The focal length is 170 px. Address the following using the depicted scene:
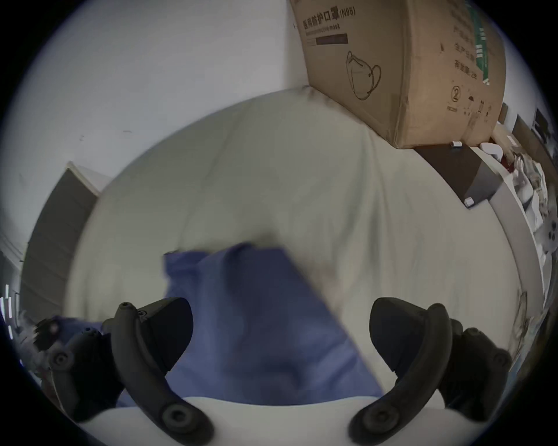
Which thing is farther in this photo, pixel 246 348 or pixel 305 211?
pixel 305 211

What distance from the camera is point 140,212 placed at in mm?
253

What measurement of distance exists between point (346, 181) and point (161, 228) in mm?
282

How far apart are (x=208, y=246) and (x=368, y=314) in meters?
0.188

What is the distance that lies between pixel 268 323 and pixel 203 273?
3.38 inches

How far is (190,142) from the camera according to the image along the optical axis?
345 mm

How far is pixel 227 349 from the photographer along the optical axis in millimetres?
121

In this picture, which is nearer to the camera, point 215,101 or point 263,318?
point 263,318

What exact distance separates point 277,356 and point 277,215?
149 mm

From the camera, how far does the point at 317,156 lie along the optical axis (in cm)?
23.3

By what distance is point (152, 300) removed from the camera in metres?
0.159

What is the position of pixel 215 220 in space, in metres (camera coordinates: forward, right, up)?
(0.204, -0.082, 0.004)

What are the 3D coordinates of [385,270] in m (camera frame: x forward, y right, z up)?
(0.140, 0.107, -0.048)

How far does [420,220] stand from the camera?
6.13 inches

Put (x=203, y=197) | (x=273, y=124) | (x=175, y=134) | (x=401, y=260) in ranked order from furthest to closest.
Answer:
1. (x=175, y=134)
2. (x=273, y=124)
3. (x=203, y=197)
4. (x=401, y=260)

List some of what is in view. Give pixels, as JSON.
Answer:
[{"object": "cardboard box", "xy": [393, 69]}]

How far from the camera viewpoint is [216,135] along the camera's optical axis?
330 millimetres

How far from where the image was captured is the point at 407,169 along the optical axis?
197 mm
